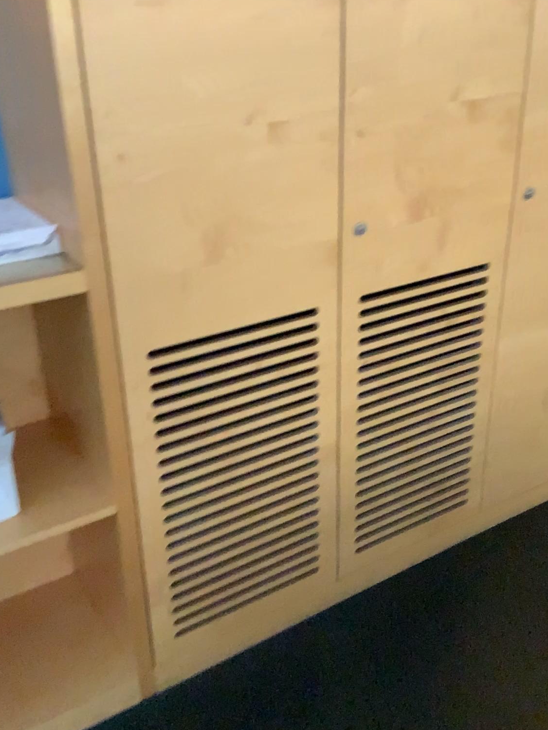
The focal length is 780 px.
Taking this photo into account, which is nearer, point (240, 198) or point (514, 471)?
point (240, 198)

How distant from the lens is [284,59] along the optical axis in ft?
4.82

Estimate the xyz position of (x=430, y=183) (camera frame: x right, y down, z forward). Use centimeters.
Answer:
(36, -42, 178)

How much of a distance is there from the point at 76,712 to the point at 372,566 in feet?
2.79

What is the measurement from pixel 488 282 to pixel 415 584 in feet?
2.83

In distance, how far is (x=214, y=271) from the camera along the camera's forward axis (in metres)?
1.57

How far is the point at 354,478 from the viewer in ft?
6.63

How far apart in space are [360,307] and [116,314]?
602 millimetres

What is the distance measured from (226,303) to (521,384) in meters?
1.05

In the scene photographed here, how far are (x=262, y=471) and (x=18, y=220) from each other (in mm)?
781

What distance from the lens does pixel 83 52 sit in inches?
50.8

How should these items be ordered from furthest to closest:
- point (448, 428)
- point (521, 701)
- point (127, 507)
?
1. point (448, 428)
2. point (521, 701)
3. point (127, 507)

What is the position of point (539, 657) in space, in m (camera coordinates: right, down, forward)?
(0.66, 0.72, 1.94)

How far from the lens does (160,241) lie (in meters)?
1.48

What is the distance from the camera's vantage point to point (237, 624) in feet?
6.50

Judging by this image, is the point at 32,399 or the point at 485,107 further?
the point at 32,399

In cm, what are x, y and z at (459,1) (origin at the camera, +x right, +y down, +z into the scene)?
(39, -77, 163)

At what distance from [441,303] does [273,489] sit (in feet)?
2.05

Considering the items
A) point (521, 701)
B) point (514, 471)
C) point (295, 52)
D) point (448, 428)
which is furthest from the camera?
point (514, 471)

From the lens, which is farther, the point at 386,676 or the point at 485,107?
the point at 386,676

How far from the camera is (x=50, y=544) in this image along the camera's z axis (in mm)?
2158

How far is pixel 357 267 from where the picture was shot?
1.77m

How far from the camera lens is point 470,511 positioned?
7.69ft
